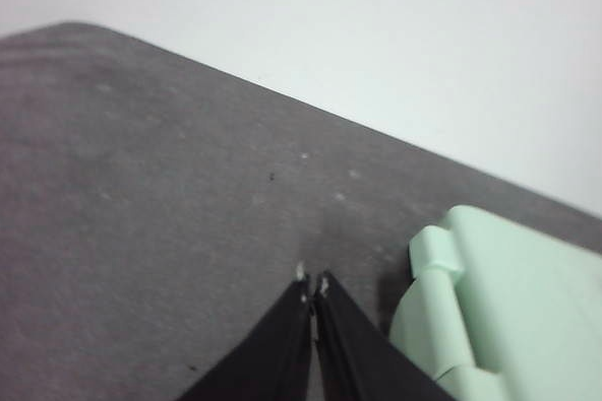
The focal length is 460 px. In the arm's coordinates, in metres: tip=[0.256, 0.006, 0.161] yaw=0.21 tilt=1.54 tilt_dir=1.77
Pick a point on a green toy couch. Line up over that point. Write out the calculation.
Green toy couch: pixel (521, 324)
Spot straight below the gripper: below the picture
Error right in the picture ≈ 0.135 m
Error up in the picture ≈ 0.085 m
Picture right, in the arm's axes = (cos(yaw), sin(yaw)) = (cos(0.21), sin(0.21)) = (0.978, 0.208)
Picture up, in the arm's axes = (-sin(yaw), cos(yaw)) = (-0.208, 0.978)
Move = error right × picture right + error up × picture up = 0.135 × (0.978, 0.208) + 0.085 × (-0.208, 0.978) = (0.114, 0.111) m
Goal = tip + move = (0.256, 0.006) + (0.114, 0.111) = (0.370, 0.117) m
Distance to move = √(0.114² + 0.111²) = 0.159 m
Lined up before the move (within 0.02 m)? 0.159 ≥ 0.02, so no
